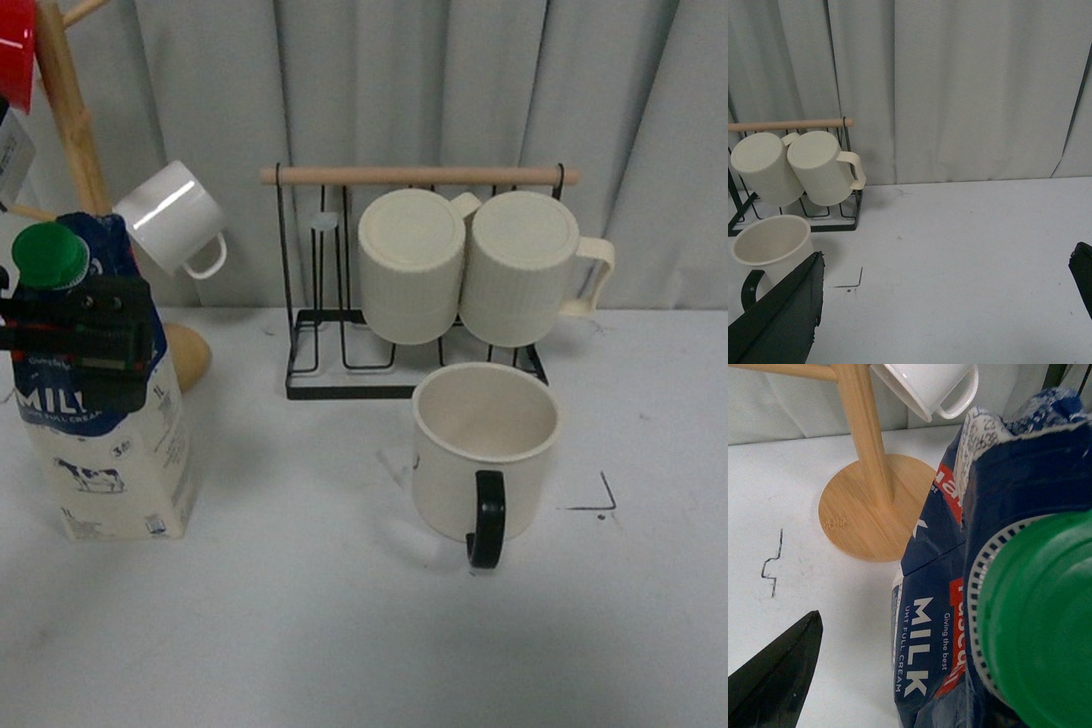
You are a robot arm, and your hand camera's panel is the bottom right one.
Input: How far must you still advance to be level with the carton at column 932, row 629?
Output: 0.9 centimeters.
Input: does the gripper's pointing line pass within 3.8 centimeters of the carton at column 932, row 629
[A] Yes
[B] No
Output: A
